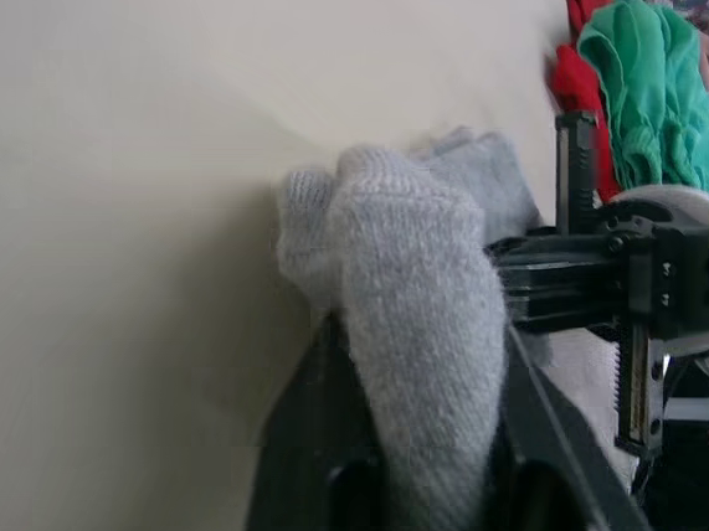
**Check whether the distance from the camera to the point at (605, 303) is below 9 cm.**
No.

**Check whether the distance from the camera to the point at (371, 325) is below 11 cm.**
Yes.

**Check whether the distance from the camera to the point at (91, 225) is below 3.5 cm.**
No.

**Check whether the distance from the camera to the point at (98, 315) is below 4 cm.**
No.

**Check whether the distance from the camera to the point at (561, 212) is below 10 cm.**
No.

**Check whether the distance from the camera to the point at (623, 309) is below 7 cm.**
No.

